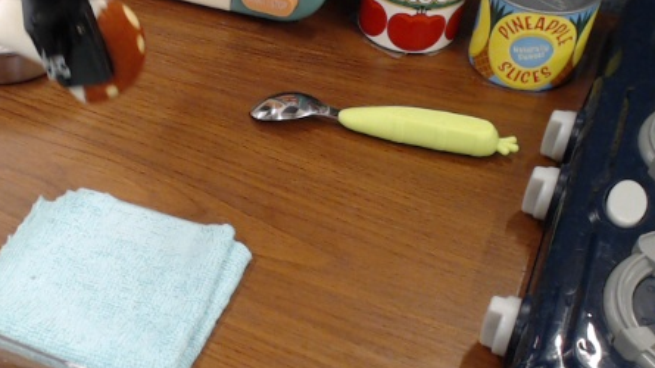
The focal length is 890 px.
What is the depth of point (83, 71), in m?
0.433
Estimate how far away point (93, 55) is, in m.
0.414
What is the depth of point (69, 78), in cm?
43.6
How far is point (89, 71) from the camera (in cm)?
43.3
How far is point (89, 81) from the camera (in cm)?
43.9
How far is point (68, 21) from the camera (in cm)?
39.8
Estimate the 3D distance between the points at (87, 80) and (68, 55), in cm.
4.4
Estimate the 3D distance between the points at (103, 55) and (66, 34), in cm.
2.6
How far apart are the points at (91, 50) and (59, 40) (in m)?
0.020
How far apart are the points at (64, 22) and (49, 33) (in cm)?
1.9
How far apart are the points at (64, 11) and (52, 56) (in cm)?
2.4
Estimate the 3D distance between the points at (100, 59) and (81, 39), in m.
0.016
